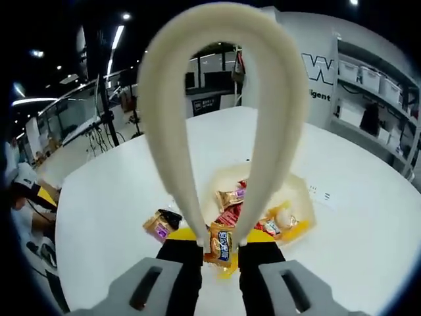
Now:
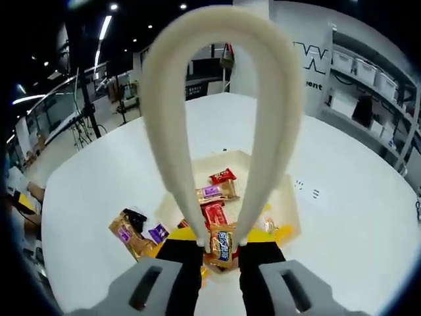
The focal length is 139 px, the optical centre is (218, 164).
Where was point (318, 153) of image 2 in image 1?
[328, 162]
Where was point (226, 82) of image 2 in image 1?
[238, 95]
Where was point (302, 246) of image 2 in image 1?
[318, 238]
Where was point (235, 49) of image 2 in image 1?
[244, 60]
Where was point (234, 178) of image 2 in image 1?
hidden
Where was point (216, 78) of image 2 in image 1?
[228, 91]
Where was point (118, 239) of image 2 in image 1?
[152, 236]
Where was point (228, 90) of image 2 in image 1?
[240, 103]
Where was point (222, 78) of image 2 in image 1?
[233, 91]
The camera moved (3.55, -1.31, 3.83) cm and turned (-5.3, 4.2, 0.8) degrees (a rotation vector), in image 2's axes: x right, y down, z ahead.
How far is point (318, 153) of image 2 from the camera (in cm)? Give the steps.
In image 1: (328, 162)
Lens distortion: too large to triangulate
Estimated depth ≈ 33.7 cm
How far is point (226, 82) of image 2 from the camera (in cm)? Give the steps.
In image 1: (238, 95)
Lens distortion: too large to triangulate
Estimated depth ≈ 219.1 cm
